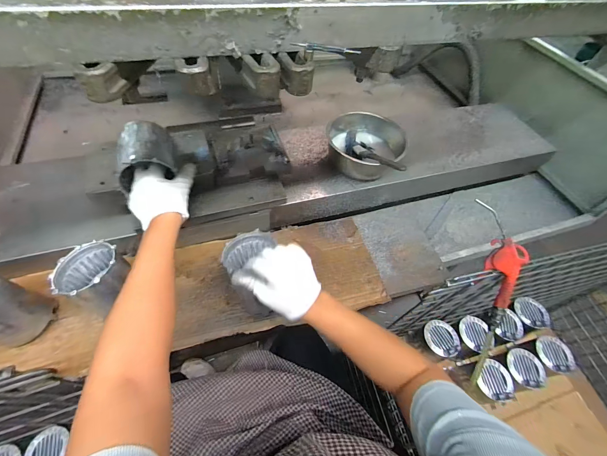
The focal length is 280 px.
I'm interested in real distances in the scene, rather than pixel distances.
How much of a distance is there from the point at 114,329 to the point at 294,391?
1.284ft

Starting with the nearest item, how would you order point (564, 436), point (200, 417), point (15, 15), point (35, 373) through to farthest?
point (15, 15) < point (35, 373) < point (200, 417) < point (564, 436)

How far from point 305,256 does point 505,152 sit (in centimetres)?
66.0

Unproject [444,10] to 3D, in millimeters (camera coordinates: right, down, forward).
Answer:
(154, -237, 309)

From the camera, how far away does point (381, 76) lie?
1.170 metres

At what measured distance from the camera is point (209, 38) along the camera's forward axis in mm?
261

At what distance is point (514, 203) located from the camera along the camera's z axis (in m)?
0.897

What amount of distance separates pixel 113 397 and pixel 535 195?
3.789ft

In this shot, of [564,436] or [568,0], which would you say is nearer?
[568,0]

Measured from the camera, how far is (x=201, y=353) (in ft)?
3.485

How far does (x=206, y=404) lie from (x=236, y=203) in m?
0.422

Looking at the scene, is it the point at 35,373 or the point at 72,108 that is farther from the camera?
the point at 72,108

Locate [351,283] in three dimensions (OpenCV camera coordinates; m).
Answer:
(0.098, 0.114, 0.582)

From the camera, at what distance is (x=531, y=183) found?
0.911 metres

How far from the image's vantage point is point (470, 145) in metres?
0.816

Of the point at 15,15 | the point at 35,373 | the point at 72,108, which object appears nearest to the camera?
the point at 15,15

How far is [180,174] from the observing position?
49.3cm

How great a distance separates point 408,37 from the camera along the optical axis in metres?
0.320

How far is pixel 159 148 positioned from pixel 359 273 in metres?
0.449

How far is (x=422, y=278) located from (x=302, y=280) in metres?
0.305

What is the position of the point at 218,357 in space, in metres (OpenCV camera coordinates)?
(-0.342, 0.521, 1.147)

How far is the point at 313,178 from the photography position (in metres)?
0.693

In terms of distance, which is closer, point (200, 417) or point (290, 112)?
point (200, 417)
